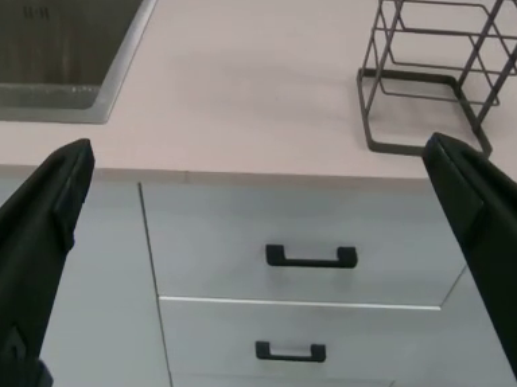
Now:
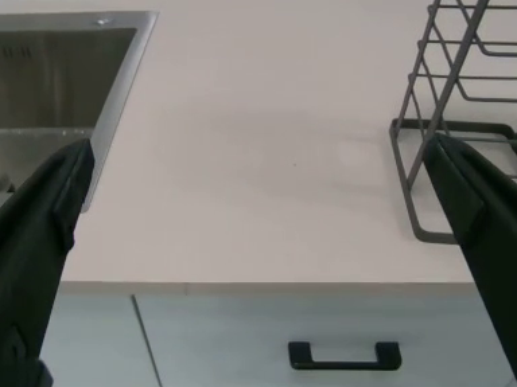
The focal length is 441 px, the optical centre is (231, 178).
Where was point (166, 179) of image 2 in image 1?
[170, 103]
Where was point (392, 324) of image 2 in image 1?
[350, 226]
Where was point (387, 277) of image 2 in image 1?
[343, 172]
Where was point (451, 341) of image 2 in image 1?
[398, 246]
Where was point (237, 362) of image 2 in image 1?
[222, 263]
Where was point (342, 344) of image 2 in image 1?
[309, 245]
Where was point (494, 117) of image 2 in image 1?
[443, 73]
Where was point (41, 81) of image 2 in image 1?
[55, 39]
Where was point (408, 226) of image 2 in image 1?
[363, 141]
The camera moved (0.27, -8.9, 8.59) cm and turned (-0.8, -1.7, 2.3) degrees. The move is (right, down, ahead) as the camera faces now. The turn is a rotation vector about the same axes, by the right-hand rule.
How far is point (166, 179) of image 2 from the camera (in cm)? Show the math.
Same point in image 1: (170, 103)
Lens distortion: small
Corrected for the turn = (170, 103) rotated by (0.8, 1.7, -2.3) degrees = (180, 99)
Parallax in y = 99 − 179 = -80 px
Pixels from centre = 99 − 178 = -79 px
Depth = (focal length × move down − pixels from centre × move ahead) ÷ parallax = (441 × (-8.9) − (-79) × 8.59) ÷ (-80) = (-3924.9 − (-678.61)) ÷ (-80) = -3246.29 ÷ (-80) = 40.6 cm
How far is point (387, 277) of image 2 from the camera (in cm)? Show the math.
Same point in image 1: (343, 172)
Lens distortion: small
Corrected for the turn = (343, 172) rotated by (0.8, 1.7, -2.3) degrees = (357, 161)
Parallax in y = 161 − 277 = -116 px
Pixels from centre = 161 − 178 = -17 px
Depth = (focal length × move down − pixels from centre × move ahead) ÷ parallax = (441 × (-8.9) − (-17) × 8.59) ÷ (-116) = (-3924.9 − (-146.03)) ÷ (-116) = -3778.87 ÷ (-116) = 32.6 cm
